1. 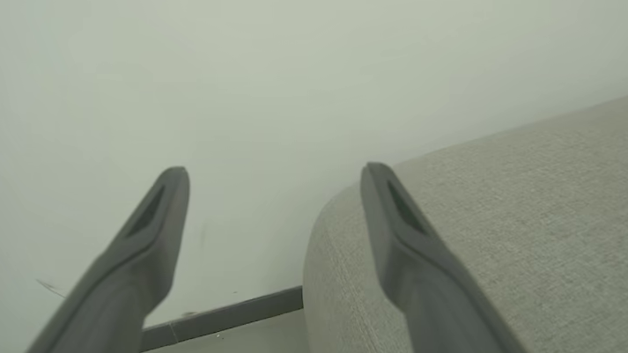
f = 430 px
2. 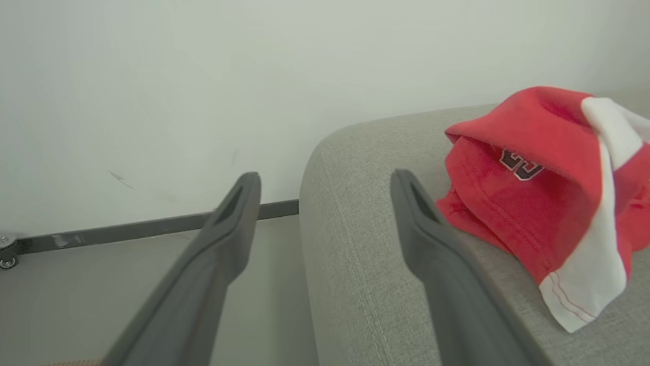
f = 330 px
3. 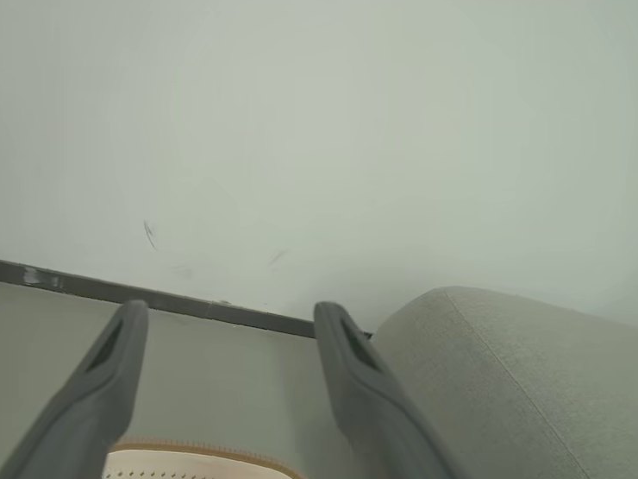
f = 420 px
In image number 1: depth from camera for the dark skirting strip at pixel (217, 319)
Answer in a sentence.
I'd say 765 mm.
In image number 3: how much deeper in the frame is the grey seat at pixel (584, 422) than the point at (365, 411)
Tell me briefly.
Close to 423 mm.
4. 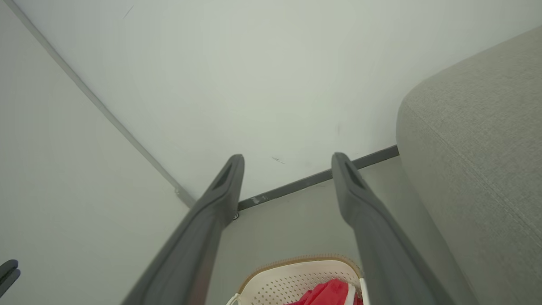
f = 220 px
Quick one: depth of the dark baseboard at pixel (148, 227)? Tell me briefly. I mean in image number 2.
Estimated at 825 mm.
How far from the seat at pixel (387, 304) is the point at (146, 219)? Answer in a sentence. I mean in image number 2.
It comes to 762 mm.
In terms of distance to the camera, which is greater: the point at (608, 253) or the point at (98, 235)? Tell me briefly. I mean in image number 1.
Looks like the point at (98, 235).
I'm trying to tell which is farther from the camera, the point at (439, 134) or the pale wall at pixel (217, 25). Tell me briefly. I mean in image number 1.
The point at (439, 134), by depth.
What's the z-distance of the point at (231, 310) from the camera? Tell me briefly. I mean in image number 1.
Somewhere near 763 mm.
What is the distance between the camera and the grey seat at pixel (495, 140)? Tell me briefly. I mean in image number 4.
243 mm from the camera.
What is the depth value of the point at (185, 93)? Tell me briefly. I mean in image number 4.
812 mm or so.
